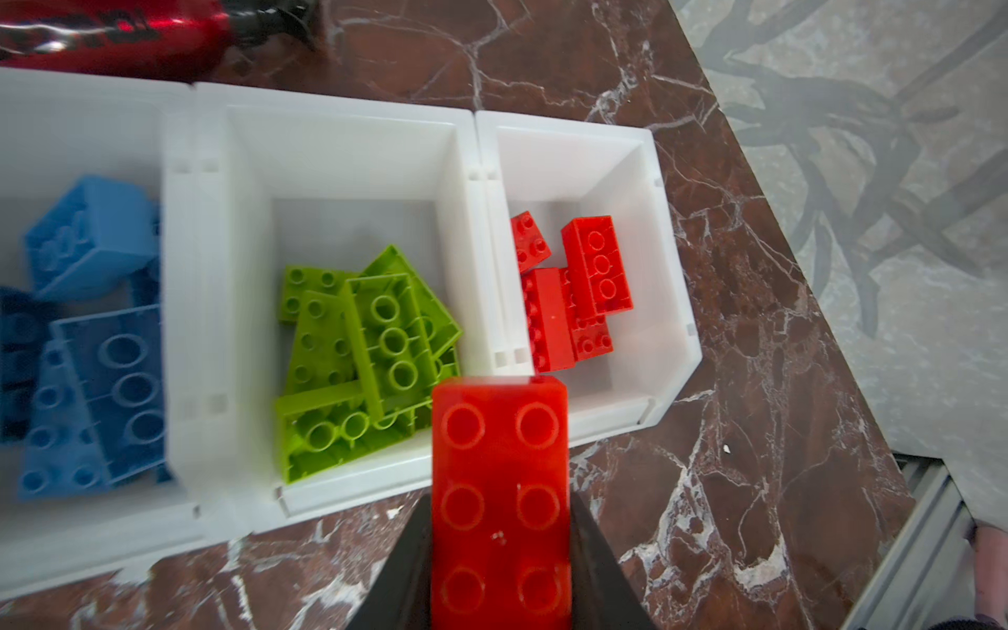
The green lego at 442,329 is the target. Does the red lego at 499,491 need to go farther from the camera or closer to it to reach it? Answer with one word.

farther

Is the width of the lime green brick at 397,373 shorter than 5 cm? Yes or no?

yes

Using the wrist camera's axes, express the position of the lime green brick at 397,373 relative to the red lego at 499,491 as left/right, up/down and forward/back distances.

5 cm left / 1 cm up / 9 cm forward

Considering only the image's vertical axis, to reach the green lego at 442,329, which way does the red lego at 499,491 need to move?

up

